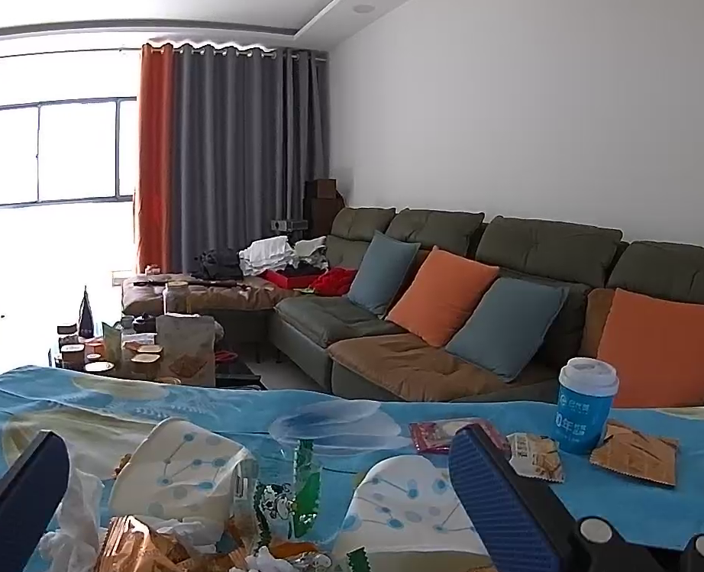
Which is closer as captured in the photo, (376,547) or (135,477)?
(376,547)

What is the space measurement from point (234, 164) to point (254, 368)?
1.975 m

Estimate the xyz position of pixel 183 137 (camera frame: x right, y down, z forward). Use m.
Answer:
(-1.318, -1.216, 3.489)

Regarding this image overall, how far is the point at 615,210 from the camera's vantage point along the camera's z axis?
1.608 metres

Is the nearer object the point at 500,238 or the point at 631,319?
the point at 631,319

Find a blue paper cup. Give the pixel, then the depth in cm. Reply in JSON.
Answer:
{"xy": [586, 404], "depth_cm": 36.9}

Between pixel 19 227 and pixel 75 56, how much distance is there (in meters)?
1.585

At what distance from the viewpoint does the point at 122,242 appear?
12.102 ft

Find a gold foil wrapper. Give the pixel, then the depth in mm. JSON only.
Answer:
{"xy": [146, 570], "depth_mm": 149}

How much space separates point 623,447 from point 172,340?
3.708ft

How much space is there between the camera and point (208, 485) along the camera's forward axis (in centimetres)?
25.0

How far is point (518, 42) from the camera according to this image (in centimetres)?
196.6

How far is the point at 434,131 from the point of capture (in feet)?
8.789

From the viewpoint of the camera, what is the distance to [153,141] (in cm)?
339.3

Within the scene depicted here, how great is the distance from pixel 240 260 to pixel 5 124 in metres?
2.457

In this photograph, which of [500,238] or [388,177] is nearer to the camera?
[500,238]

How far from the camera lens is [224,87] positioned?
358.5 cm

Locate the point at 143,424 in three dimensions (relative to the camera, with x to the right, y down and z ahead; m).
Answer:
(-0.184, 0.126, 0.378)

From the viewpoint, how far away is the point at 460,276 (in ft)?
6.236
